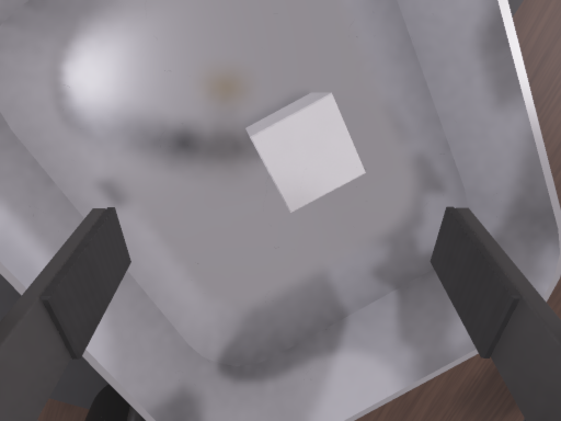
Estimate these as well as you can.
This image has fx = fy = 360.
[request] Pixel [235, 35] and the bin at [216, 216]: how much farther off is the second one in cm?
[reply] 3.3 centimetres
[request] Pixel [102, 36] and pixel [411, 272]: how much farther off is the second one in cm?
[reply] 7.7 centimetres
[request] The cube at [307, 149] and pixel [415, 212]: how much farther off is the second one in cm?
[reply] 7.3 centimetres
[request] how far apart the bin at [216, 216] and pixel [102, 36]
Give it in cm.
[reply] 12.1 centimetres
